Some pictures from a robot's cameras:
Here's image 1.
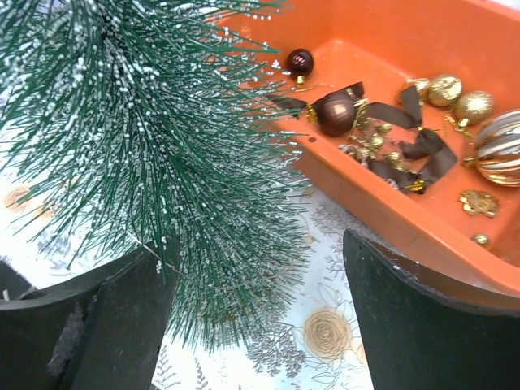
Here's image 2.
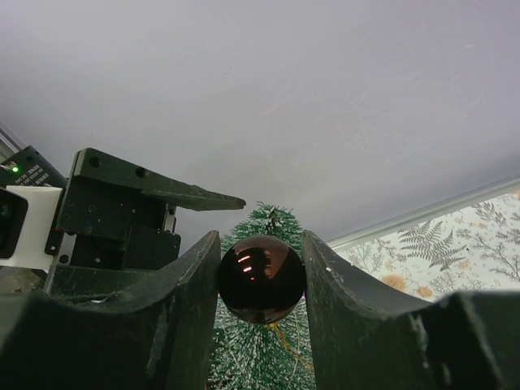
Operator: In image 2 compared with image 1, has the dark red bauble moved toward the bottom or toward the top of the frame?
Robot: Toward the bottom.
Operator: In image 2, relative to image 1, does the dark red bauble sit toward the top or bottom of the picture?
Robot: Bottom.
